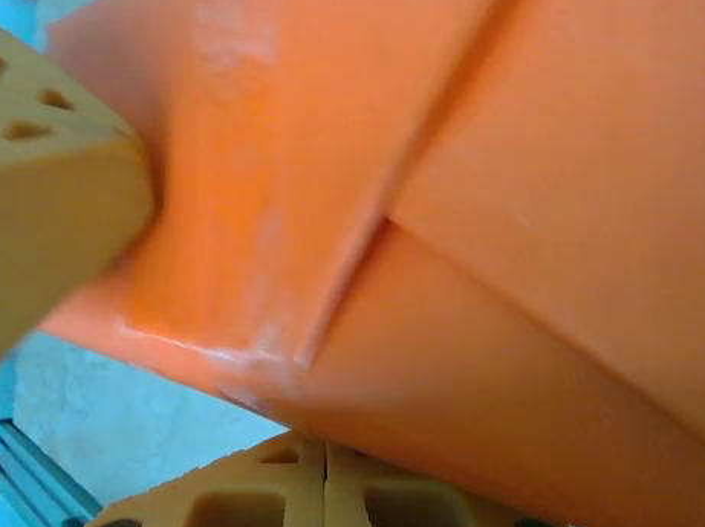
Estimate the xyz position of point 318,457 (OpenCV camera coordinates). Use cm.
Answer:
(-0.5, 2.6, 8.1)

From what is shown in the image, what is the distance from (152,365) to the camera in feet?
0.31

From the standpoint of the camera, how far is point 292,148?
66mm

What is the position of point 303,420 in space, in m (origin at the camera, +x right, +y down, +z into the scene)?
(-0.006, 0.019, 0.073)

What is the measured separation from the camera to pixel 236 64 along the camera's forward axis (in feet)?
0.24

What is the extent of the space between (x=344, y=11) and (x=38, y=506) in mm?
615

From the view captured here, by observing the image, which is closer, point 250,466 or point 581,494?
point 581,494

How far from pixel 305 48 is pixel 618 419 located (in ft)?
0.15

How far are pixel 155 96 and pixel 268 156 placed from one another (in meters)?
0.03

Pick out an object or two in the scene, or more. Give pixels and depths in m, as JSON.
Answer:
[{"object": "paper", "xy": [562, 148], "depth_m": 0.044}]

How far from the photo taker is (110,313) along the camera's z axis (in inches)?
3.83

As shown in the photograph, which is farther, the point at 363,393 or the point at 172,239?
the point at 172,239

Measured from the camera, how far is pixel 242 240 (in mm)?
74

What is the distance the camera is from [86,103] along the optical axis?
8.6 centimetres

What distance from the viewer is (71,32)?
115 mm

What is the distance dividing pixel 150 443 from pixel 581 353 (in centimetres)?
40.2

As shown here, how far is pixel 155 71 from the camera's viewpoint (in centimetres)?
8.8

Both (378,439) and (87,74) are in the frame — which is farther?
(87,74)
